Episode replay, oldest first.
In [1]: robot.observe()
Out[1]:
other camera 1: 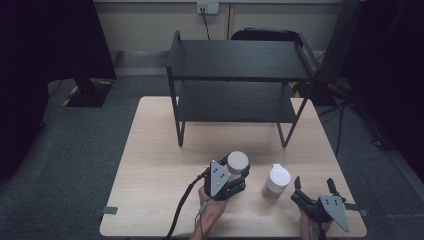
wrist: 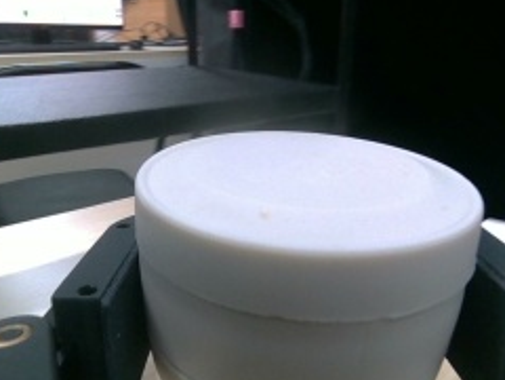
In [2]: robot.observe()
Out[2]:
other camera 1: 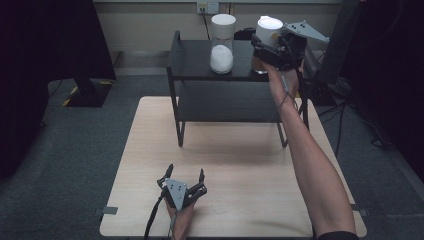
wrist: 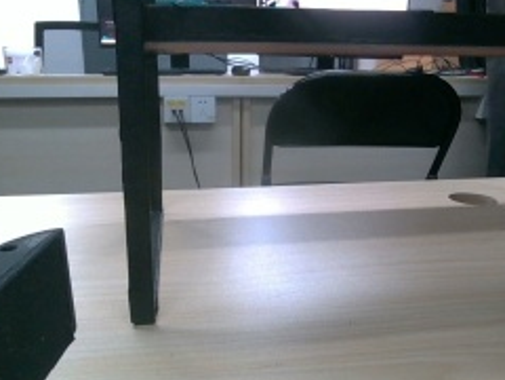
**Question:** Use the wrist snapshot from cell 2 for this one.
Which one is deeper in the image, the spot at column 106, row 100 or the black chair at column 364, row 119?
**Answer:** The spot at column 106, row 100

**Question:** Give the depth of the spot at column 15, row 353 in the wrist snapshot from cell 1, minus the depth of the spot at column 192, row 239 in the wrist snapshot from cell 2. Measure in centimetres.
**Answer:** -33.4 cm

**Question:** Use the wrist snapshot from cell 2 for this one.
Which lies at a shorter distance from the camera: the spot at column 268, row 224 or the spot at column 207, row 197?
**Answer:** The spot at column 268, row 224

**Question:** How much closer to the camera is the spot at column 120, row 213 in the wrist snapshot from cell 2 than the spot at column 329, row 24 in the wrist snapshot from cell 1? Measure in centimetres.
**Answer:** 105.8 cm

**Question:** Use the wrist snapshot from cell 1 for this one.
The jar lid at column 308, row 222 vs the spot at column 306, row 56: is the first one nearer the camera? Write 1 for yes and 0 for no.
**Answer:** 1

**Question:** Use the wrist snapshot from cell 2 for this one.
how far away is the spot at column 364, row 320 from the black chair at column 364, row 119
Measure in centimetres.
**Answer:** 76.5 cm

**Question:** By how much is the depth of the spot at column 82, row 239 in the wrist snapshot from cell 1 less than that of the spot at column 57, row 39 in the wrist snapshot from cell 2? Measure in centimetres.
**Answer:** 159.1 cm

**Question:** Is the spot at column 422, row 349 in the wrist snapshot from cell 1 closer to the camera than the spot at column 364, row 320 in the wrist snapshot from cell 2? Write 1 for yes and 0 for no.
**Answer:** 1

